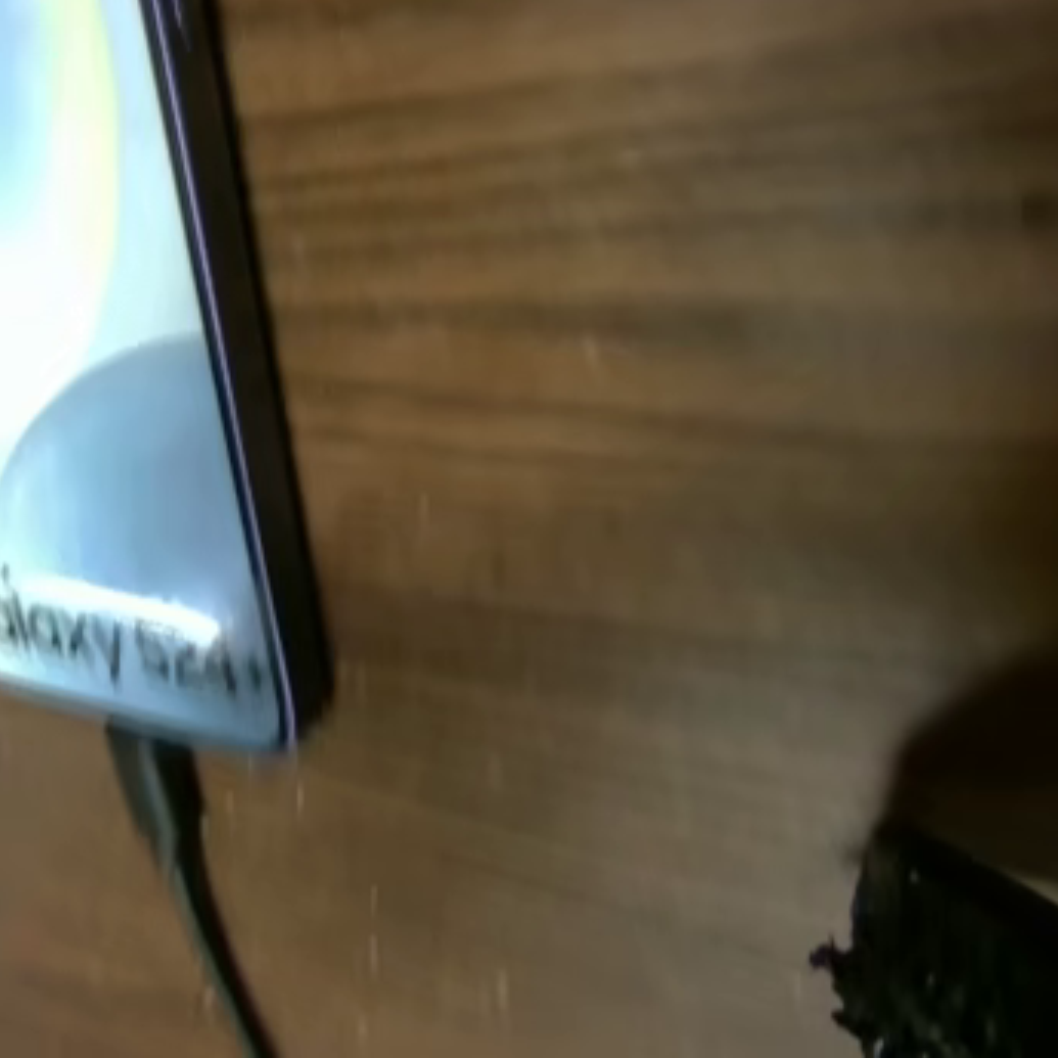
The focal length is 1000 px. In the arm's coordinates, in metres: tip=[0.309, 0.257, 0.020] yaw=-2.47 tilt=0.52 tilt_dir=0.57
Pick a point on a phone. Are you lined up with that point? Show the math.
Phone: at (7, 75)
Spot straight below the gripper: (542, 720)
Error right in the image ≈ -0.067 m
Error up in the image ≈ 0.071 m
Image right, in the arm's axes = (cos(yaw), sin(yaw)) = (cos(-2.47), sin(-2.47)) = (-0.783, -0.622)
Image up, in the arm's axes = (-sin(yaw), cos(yaw)) = (0.622, -0.783)
Move = error right · image right + error up · image up = -0.067 · (-0.783, -0.622) + 0.071 · (0.622, -0.783) = (0.097, -0.014) m
New position = tip + move = (0.309, 0.257) + (0.097, -0.014) = (0.406, 0.243) m
Length of the move = √(0.097² + (-0.014)²) = 0.098 m
Lined up (within 0.02 m)? 0.098 ≥ 0.02, so no
